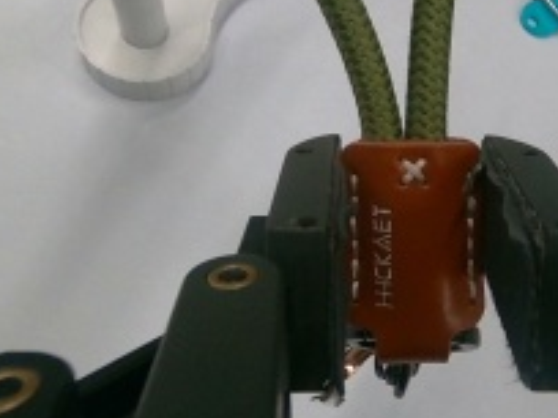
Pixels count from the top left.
Along the camera's viewing axis, point (225, 102) is 11.1 in out.
Along the camera's viewing axis, point (47, 39) is 11.2 in out.
From the camera's viewpoint, the closer of point (124, 15) and point (504, 58) is point (124, 15).
In this image, the depth of point (6, 367) is roughly 2.6 in.
Straight-line distance, point (504, 58) to point (225, 102): 5.9 in.
